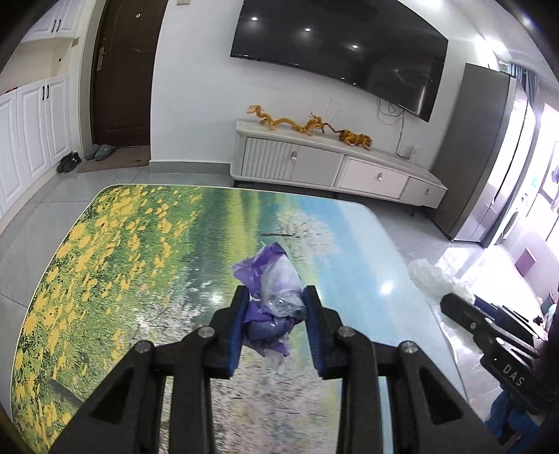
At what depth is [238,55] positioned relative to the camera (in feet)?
2.89

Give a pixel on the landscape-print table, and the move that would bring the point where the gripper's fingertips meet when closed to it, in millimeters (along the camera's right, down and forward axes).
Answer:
(122,251), offset (-208, -13, 105)

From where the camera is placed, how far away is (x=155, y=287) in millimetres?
213

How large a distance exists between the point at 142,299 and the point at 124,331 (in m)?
0.04

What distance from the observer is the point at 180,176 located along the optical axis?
1.34 meters

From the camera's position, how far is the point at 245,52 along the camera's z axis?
87.5 cm

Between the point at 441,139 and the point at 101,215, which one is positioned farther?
the point at 441,139

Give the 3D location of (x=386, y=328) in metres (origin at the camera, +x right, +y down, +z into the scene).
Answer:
(0.140, 0.117, 0.229)

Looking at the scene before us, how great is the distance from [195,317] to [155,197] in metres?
0.25

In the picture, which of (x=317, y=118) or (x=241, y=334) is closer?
(x=241, y=334)

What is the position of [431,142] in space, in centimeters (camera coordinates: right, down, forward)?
(145.4, -87.2, 148.5)

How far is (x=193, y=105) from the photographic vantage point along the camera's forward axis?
1094 millimetres

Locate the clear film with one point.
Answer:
(433, 279)

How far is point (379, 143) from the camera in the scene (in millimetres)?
1460

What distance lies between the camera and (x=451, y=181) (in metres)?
1.44

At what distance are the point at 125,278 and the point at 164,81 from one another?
1.35 metres

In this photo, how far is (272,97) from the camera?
1142 millimetres

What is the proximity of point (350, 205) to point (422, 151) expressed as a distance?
176.4 cm

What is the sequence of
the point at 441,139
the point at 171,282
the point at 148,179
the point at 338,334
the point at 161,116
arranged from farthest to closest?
the point at 441,139 → the point at 148,179 → the point at 161,116 → the point at 171,282 → the point at 338,334
